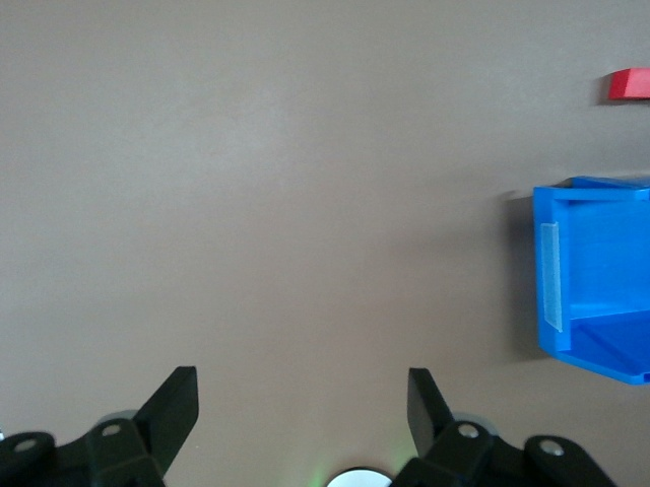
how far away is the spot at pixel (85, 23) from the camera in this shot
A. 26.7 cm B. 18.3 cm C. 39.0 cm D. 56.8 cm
D
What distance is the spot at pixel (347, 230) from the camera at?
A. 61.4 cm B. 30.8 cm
A
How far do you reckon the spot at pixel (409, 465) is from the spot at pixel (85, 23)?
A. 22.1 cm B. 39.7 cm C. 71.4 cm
C
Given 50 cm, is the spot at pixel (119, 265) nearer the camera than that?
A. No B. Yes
A
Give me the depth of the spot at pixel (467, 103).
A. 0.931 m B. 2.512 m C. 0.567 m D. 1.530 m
C
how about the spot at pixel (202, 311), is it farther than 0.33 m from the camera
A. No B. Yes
B
